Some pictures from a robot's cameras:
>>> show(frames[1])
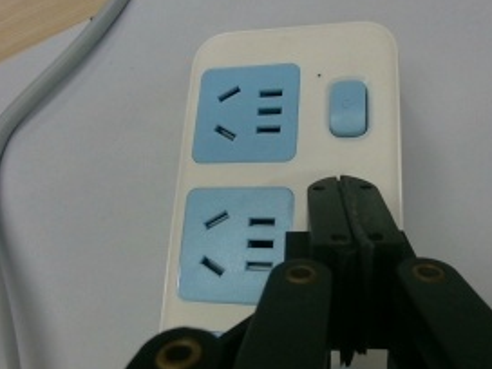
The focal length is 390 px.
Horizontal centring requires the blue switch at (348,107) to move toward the left.
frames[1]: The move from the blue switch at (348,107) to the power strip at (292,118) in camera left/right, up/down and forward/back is 1.7 cm to the left, 0.3 cm down and 0.4 cm forward.
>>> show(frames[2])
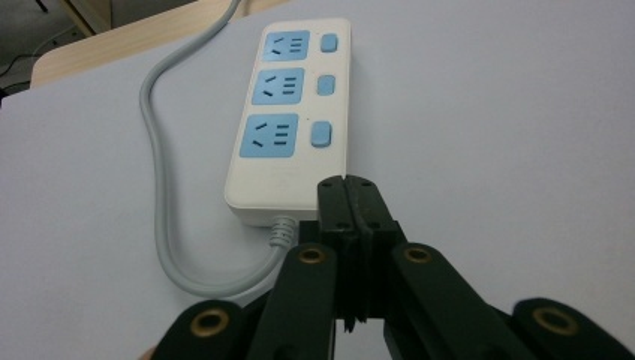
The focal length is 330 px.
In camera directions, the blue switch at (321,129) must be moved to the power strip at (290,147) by 1.9 cm to the left, 1.1 cm down and 0.2 cm back.
